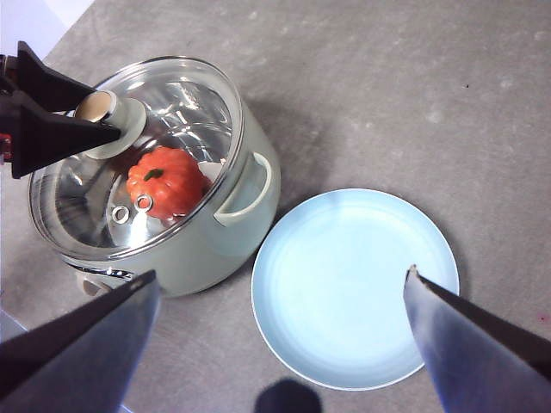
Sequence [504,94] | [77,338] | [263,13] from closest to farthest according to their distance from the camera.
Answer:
1. [77,338]
2. [504,94]
3. [263,13]

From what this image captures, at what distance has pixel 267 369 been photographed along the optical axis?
38.6 centimetres

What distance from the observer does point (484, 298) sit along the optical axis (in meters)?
0.36

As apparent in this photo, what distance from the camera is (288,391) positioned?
0.37 meters

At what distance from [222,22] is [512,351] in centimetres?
70.3

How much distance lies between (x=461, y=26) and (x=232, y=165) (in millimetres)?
379

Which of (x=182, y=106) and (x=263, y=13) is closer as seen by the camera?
(x=182, y=106)

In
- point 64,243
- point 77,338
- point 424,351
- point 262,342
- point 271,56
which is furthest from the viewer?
point 271,56

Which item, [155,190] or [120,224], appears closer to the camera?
[155,190]

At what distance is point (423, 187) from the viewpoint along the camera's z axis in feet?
1.39

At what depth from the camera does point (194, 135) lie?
488mm

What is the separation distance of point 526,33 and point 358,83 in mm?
207

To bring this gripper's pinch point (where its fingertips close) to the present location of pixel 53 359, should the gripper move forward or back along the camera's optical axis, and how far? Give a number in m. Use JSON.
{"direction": "back", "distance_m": 0.057}

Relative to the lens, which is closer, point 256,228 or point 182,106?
point 256,228

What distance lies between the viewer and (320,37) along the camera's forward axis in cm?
58.1

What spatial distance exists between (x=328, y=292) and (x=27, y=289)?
0.41 meters

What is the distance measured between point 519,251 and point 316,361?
0.712 ft

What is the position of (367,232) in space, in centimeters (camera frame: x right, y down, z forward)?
(9.1, 2.9, 41.5)

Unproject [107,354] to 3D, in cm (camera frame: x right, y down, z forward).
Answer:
(-4.3, 3.7, 9.7)

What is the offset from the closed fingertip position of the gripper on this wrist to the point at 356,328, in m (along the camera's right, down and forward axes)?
(0.072, 0.093, 0.242)

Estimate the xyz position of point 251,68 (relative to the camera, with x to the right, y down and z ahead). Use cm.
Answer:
(-4.7, -21.0, 59.6)

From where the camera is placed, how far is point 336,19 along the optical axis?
0.59 m

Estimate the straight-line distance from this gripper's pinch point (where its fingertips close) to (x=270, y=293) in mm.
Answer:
285

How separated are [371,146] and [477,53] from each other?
0.18 meters

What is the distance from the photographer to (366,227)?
0.42 metres

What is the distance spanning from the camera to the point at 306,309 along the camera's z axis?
398mm

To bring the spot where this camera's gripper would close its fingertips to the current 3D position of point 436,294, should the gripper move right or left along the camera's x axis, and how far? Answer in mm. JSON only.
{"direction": "right", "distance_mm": 44}
